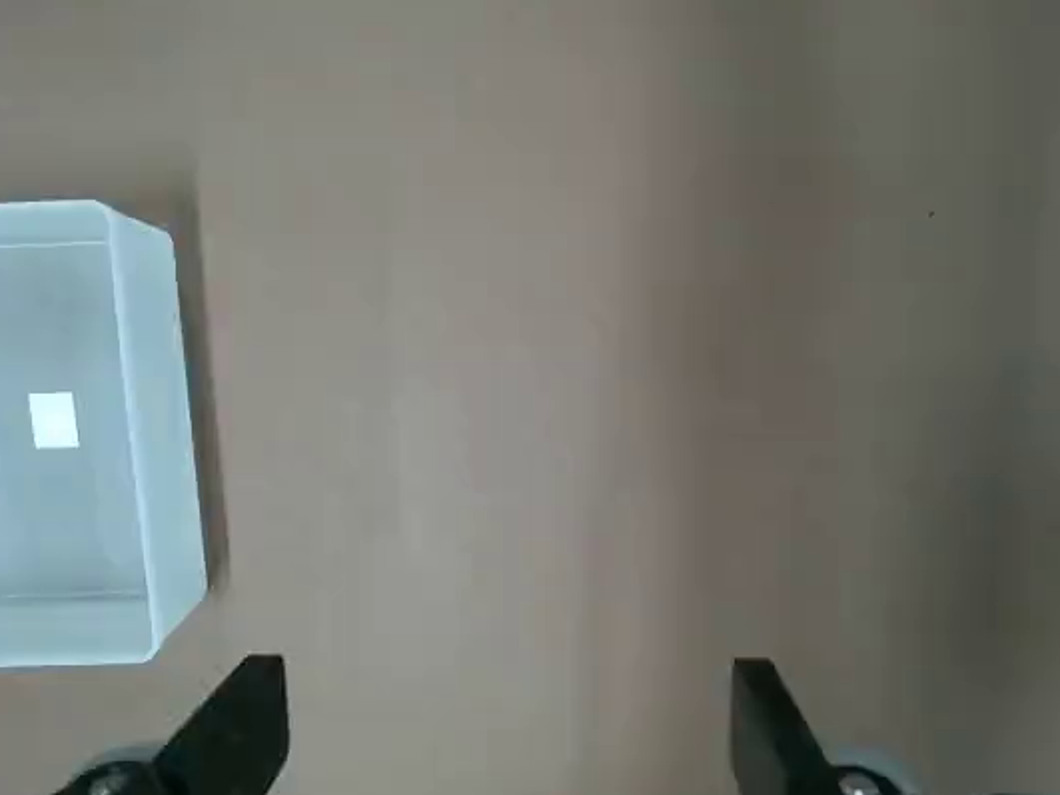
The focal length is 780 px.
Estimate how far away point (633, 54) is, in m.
0.586
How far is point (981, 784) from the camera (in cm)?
66.4
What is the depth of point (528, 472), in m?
0.631
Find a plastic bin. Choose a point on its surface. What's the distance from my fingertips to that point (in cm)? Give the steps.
Where the fingertips would meet: at (513, 672), depth ~ 15.6 cm
Plastic bin: at (56, 510), depth ~ 63.7 cm
Ahead = object depth - fingertip depth = 63.7 - 15.6 = 48.1 cm
Right of the fingertips ~ -40.4 cm
Down from the fingertips ~ 2.4 cm
Straight-line distance = sqrt(ahead**2 + right**2 + down**2) = sqrt(48.1**2 + (-40.4)**2 + 2.4**2) = 62.9 cm
